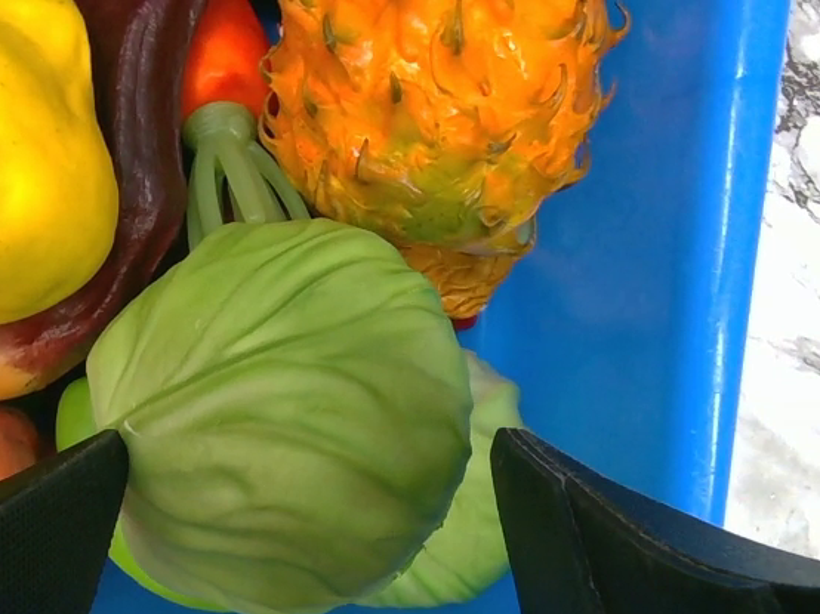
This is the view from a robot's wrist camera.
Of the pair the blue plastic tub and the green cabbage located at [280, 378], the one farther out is the blue plastic tub.
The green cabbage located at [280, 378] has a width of 7.6 cm.
